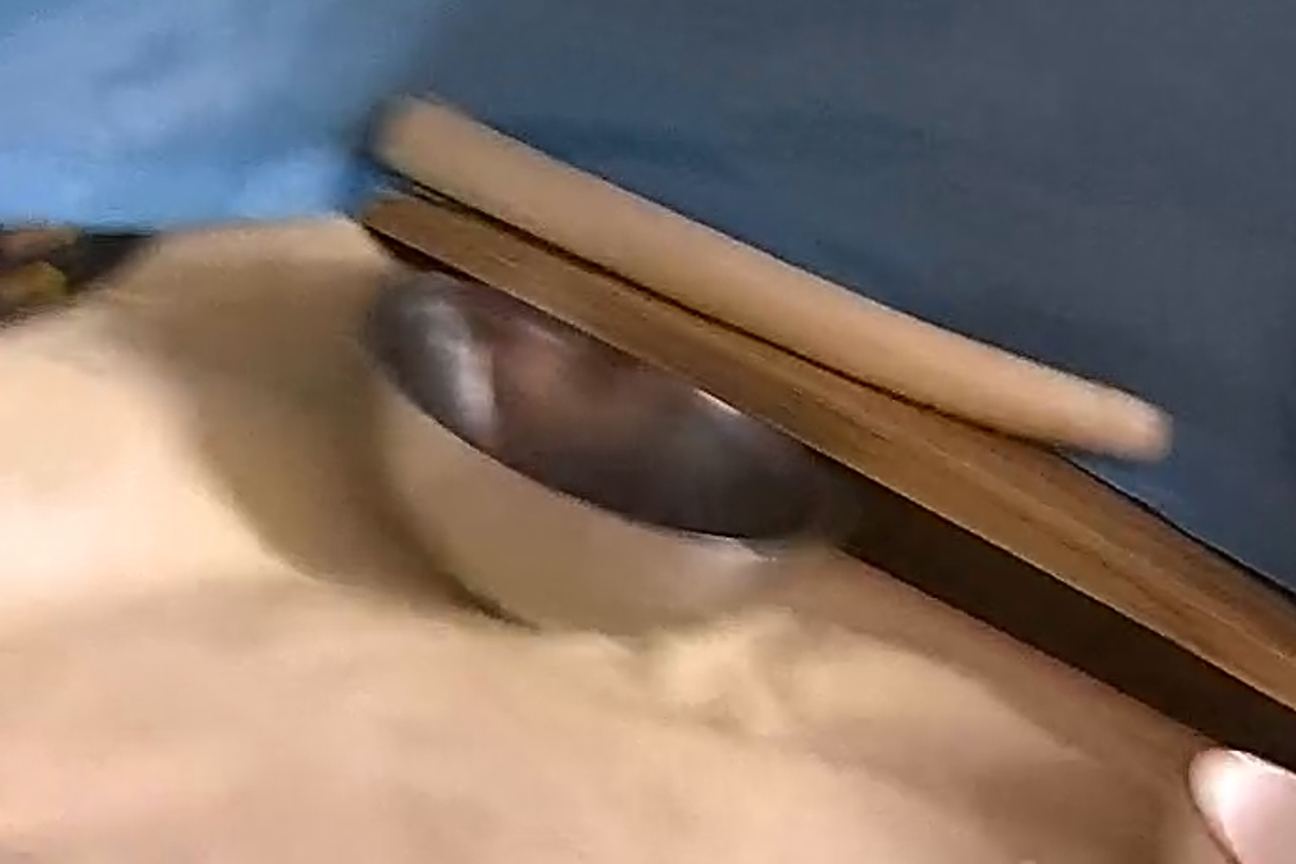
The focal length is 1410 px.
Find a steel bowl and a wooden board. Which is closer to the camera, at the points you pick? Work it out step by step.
Steel bowl: at (557, 514), depth: about 29.6 cm
Wooden board: at (987, 523), depth: about 35.1 cm
Comparison: 29.6 < 35.1
Closer to the camera: steel bowl
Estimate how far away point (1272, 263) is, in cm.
37.2
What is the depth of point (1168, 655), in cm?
37.1
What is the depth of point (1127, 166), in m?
0.37
